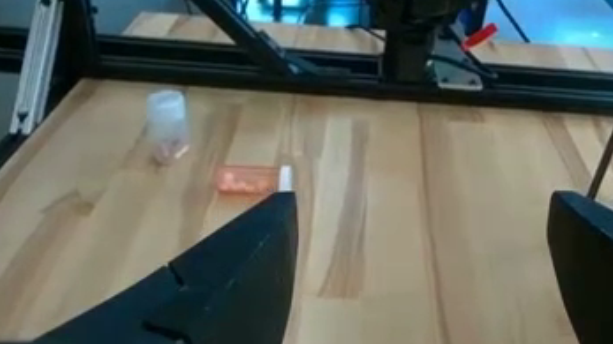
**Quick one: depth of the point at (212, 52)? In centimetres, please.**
approximately 67.3cm

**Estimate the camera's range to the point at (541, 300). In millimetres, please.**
approximately 413mm

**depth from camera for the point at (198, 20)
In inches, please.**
approximately 30.6in

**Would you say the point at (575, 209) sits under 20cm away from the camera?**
yes

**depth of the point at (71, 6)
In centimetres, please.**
approximately 60.7cm

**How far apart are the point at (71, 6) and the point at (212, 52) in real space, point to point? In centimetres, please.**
approximately 15.0cm

